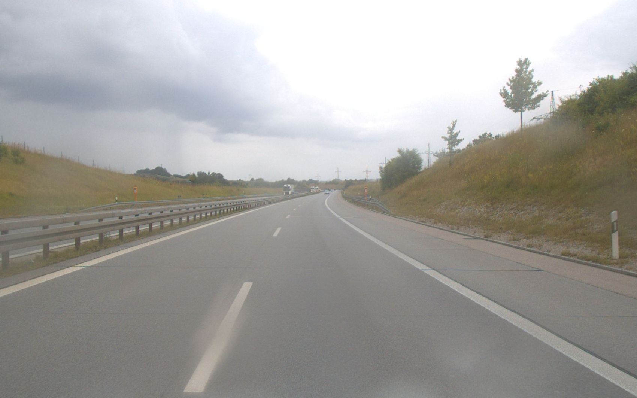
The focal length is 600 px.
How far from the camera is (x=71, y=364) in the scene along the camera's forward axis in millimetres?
5373

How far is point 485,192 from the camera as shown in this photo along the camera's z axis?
112 feet

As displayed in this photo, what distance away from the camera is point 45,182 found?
206 feet

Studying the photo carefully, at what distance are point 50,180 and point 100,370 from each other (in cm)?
6466

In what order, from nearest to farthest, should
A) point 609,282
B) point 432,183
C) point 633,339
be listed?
1. point 633,339
2. point 609,282
3. point 432,183

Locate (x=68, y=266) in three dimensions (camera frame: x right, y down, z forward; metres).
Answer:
(-5.15, 1.32, 12.47)

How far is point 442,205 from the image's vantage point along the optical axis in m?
39.4

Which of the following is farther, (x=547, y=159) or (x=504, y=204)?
(x=547, y=159)

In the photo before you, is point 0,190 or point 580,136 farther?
point 0,190

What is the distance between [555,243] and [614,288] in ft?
23.1

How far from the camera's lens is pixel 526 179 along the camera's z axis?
2951 centimetres

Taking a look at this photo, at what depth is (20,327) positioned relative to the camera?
22.3 feet

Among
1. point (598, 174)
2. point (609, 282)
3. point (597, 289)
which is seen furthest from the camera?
point (598, 174)

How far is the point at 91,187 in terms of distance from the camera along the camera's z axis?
7293cm

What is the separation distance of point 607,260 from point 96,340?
1163 centimetres

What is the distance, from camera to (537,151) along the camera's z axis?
117ft

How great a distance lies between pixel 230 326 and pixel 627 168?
58.5 ft

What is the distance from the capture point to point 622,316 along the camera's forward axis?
7886 millimetres

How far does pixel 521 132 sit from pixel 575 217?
32158mm

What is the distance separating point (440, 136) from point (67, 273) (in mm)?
56414

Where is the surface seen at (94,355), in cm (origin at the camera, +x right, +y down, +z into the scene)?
(-210, 139, 567)

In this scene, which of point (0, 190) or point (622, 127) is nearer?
point (622, 127)

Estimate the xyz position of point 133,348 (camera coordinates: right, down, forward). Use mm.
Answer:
(-1803, 1389, 5890)
